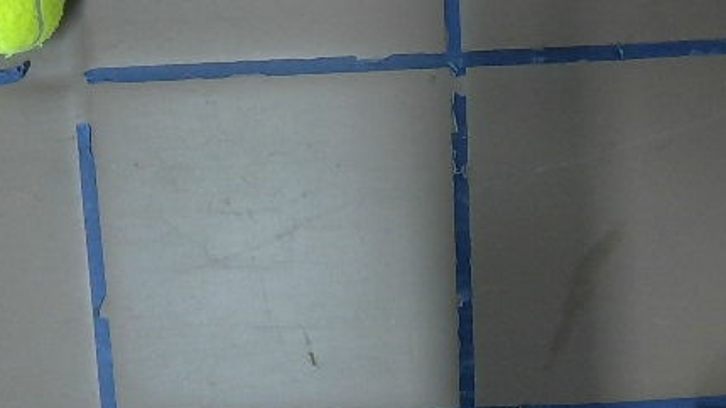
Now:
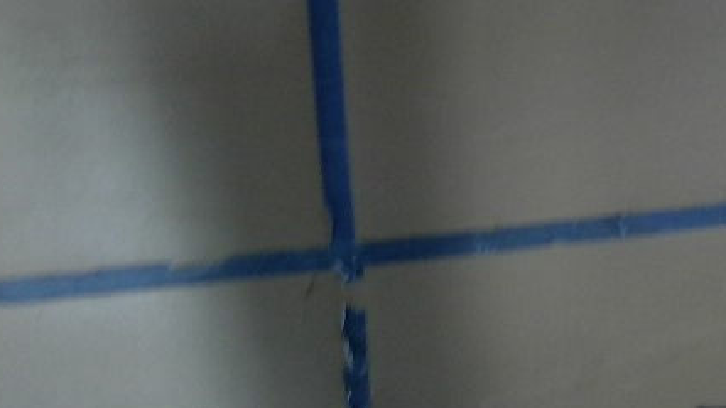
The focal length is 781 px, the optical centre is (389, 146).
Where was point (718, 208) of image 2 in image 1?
[681, 43]
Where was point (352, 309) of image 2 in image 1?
[458, 94]
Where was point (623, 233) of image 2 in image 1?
[622, 56]
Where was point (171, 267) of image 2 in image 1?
[358, 58]
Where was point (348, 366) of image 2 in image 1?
[455, 132]
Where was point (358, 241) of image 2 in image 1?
[463, 50]
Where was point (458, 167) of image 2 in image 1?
[522, 7]
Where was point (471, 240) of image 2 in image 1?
[530, 55]
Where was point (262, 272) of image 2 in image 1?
[408, 66]
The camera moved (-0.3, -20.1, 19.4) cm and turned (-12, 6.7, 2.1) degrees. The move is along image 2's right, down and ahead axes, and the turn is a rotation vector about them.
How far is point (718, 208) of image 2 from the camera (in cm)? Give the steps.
In image 1: (681, 43)
Lens distortion: small
Without the rotation = (681, 43) rotated by (12, -6.7, -2.1) degrees = (586, -133)
Disparity in y = -133 - 208 = -341 px
Pixels from centre = -133 - 146 = -279 px
Depth = (focal length * move down - pixels from centre * move ahead) / disparity = (781 * (-20.1) - (-279) * 19.4) / (-341) = (-15698.1 - (-5412.6)) / (-341) = -10285.5 / (-341) = 30.2 cm
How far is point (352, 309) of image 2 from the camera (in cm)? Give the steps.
In image 1: (458, 94)
Lens distortion: small
Without the rotation = (458, 94) rotated by (12, -6.7, -2.1) degrees = (362, -76)
Disparity in y = -76 - 309 = -385 px
Pixels from centre = -76 - 146 = -222 px
Depth = (focal length * move down - pixels from centre * move ahead) / disparity = (781 * (-20.1) - (-222) * 19.4) / (-385) = (-15698.1 - (-4306.8)) / (-385) = -11391.3 / (-385) = 29.6 cm
